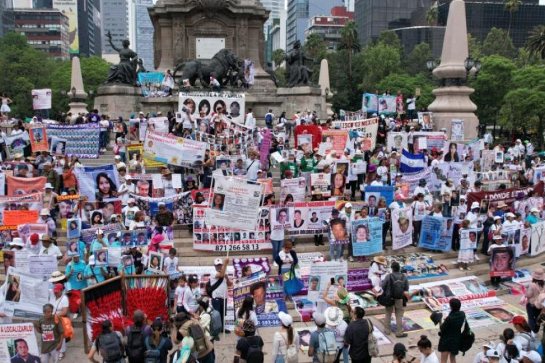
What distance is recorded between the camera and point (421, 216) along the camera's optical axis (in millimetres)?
13584

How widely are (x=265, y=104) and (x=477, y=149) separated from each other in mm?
12208

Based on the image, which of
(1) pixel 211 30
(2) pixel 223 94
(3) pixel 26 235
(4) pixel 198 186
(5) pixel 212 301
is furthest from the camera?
(1) pixel 211 30

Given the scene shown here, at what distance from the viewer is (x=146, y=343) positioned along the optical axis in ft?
22.4

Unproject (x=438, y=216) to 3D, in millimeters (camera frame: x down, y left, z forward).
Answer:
(941, -4438, 13404)

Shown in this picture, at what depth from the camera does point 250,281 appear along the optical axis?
9909 mm

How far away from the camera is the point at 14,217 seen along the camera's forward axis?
39.1 feet

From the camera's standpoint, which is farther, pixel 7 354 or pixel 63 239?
pixel 63 239

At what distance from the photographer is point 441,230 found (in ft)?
43.8

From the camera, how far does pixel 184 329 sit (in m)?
6.89

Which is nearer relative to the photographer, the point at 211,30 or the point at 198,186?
the point at 198,186

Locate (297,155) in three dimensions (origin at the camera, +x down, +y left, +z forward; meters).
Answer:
(-0.95, -0.90, 17.83)

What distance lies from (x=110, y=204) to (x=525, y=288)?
35.8 ft

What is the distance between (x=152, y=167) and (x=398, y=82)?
50263 millimetres

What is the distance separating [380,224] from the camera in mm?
12662

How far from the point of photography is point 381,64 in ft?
222

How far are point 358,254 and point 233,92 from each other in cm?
1455

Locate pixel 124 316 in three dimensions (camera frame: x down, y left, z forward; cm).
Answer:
(255, 279, 900)

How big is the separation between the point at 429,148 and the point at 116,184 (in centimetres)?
1290

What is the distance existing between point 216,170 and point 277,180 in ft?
12.8

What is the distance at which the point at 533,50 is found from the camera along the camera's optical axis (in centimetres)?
7352

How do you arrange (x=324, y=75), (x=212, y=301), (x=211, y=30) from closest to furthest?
(x=212, y=301), (x=211, y=30), (x=324, y=75)

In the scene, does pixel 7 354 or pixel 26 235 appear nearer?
pixel 7 354
